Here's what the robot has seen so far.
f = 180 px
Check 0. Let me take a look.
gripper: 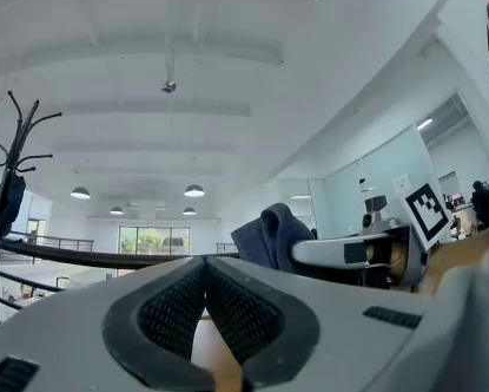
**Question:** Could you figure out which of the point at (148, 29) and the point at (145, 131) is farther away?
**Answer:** the point at (145, 131)

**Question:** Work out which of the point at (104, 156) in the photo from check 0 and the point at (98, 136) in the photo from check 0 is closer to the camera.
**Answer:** the point at (98, 136) in the photo from check 0

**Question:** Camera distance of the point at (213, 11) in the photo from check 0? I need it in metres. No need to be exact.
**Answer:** around 2.0 m

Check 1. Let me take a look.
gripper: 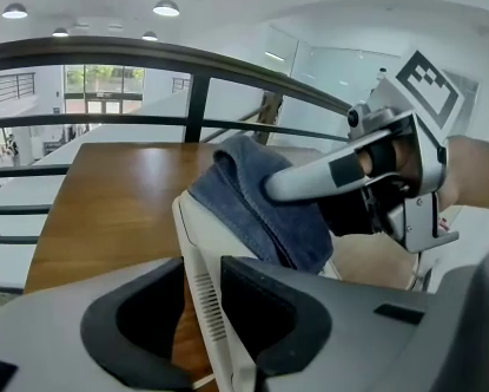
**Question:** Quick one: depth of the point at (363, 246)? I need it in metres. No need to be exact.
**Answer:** around 0.3 m

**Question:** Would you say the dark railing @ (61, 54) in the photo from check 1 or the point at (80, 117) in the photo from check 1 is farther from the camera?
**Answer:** the point at (80, 117) in the photo from check 1

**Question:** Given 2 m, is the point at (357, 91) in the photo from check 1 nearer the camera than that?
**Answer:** no

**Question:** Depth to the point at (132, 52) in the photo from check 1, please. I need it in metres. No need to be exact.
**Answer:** around 0.3 m

